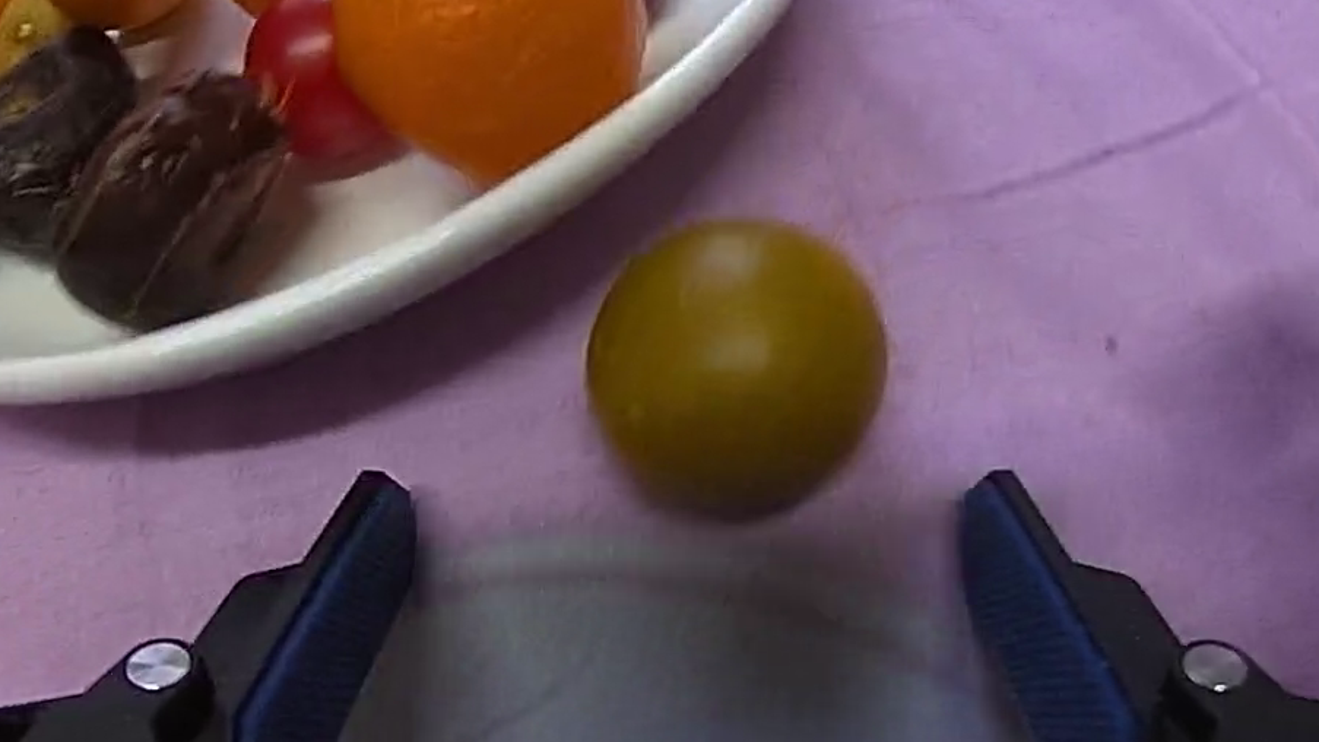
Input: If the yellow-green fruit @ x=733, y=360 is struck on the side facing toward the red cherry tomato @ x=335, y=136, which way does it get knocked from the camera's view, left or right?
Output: Right
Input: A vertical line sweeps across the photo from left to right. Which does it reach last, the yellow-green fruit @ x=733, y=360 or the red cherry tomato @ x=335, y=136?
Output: The yellow-green fruit
